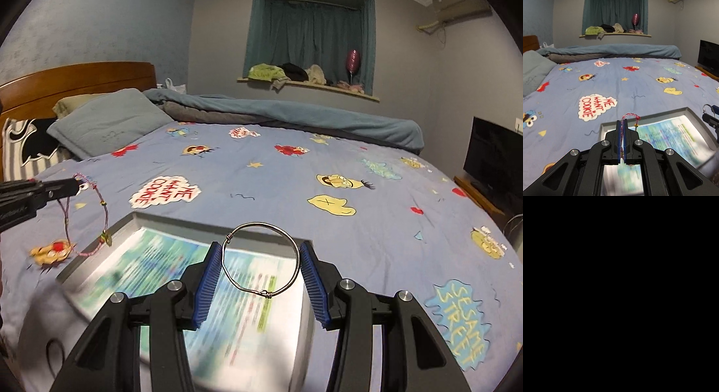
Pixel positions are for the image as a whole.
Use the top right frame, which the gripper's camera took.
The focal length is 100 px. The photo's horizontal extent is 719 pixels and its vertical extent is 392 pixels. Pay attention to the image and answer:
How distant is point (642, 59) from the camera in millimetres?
1038

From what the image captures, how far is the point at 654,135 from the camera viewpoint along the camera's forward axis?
0.257 meters

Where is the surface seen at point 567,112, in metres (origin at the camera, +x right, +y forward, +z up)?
(-0.198, 0.333, -0.055)

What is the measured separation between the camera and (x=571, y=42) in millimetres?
1773

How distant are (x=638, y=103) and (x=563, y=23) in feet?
7.813

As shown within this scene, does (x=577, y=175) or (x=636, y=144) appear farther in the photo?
(x=636, y=144)

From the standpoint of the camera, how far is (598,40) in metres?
1.892

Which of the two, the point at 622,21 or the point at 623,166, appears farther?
the point at 622,21

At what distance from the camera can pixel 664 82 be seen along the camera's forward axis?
1.789 ft

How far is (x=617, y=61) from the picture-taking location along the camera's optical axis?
0.924 metres

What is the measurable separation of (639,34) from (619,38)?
48.3 cm

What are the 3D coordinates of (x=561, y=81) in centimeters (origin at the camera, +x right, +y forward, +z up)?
(-37.8, 55.4, 10.5)

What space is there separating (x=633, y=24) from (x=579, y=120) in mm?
2883

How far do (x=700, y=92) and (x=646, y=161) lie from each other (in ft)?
1.913

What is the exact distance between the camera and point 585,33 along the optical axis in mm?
1706

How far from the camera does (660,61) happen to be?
96.2cm

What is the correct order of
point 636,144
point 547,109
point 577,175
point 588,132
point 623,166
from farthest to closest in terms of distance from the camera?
1. point 547,109
2. point 588,132
3. point 623,166
4. point 636,144
5. point 577,175

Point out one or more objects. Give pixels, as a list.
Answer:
- pink braided bracelet [623,117]
